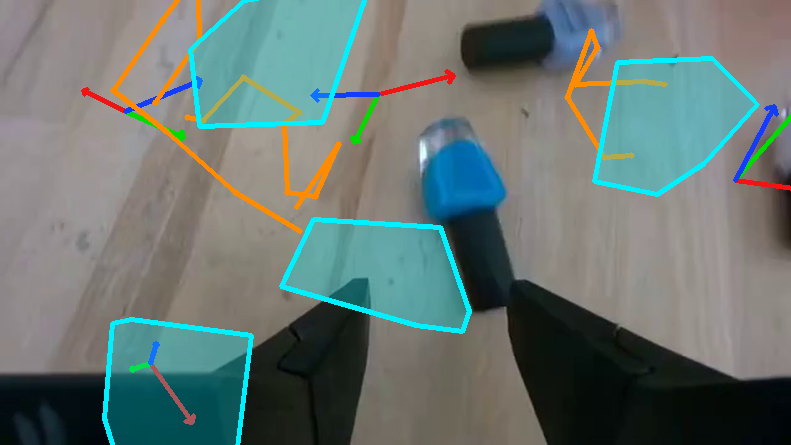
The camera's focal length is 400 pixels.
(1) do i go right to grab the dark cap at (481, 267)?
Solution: yes
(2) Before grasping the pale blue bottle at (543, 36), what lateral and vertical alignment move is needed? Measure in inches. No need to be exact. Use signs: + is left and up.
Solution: [-2, 3]
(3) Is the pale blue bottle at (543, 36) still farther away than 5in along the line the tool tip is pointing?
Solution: no
